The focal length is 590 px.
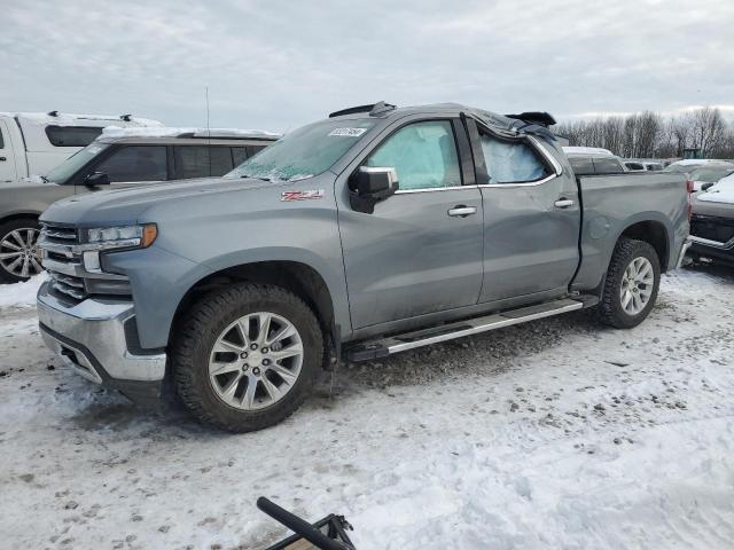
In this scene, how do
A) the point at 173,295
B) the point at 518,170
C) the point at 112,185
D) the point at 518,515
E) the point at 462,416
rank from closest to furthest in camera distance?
the point at 518,515
the point at 173,295
the point at 462,416
the point at 518,170
the point at 112,185

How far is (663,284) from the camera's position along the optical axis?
7.39 metres

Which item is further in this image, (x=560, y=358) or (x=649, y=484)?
(x=560, y=358)

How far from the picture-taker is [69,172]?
7613 mm

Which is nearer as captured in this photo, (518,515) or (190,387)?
(518,515)

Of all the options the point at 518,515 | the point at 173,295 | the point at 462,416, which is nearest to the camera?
the point at 518,515

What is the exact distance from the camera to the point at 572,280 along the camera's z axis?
4910mm

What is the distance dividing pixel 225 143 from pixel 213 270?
544cm

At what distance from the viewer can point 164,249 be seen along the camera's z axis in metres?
3.10

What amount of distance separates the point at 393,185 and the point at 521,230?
1.25 m

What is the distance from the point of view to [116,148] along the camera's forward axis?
7.66 m

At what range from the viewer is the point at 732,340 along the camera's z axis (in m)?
5.11

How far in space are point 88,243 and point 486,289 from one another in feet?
8.68

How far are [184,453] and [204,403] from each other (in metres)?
0.31

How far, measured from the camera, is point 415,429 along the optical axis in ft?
11.5

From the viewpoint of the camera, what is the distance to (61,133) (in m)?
9.69

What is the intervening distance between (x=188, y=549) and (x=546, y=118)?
4237mm

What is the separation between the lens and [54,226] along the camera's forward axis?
3.43 m

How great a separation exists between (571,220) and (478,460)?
240 cm

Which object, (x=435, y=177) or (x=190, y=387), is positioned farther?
(x=435, y=177)

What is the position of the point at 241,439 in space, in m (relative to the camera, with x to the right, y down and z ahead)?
(-0.73, 0.95, 3.41)

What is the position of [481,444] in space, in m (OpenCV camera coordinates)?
(0.64, 0.94, 3.29)

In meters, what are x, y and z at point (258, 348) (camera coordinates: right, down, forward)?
(-0.62, 0.43, 3.40)
